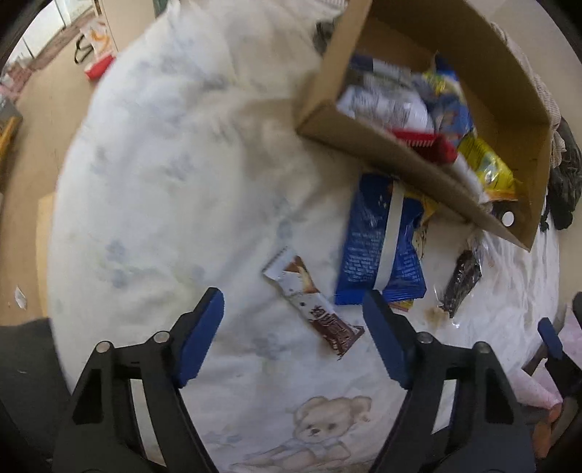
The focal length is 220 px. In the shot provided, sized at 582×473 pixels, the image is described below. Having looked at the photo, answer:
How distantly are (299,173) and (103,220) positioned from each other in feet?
0.505

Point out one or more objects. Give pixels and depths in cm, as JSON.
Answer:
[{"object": "chocolate bar", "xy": [315, 304], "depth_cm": 14.4}, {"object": "sheet", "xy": [164, 164], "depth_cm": 13.8}]

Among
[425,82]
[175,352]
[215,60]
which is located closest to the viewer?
[175,352]

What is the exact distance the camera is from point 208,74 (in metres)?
0.156

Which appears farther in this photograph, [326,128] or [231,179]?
[231,179]

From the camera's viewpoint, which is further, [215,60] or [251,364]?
[215,60]

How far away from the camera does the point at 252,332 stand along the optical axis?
0.451 feet

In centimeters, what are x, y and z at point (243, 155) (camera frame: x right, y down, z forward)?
(-3.5, -5.6, 15.3)

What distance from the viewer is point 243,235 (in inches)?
5.75

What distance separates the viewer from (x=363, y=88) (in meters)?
0.123

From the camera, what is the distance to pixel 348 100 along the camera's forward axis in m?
0.112

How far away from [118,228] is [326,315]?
157 millimetres

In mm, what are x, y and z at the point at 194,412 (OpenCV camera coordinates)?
(-71, 130, 112)

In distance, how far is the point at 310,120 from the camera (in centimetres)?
12.3

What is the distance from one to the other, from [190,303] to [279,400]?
0.314 feet

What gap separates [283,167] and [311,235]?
5.4cm

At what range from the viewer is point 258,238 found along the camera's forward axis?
149mm

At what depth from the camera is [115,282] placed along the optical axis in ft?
0.384
